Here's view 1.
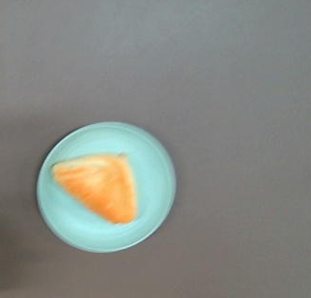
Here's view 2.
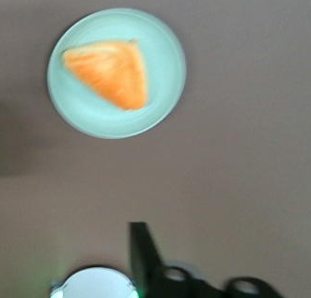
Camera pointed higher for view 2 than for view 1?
no
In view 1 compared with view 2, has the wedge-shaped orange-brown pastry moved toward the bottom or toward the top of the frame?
toward the bottom
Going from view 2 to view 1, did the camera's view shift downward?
no
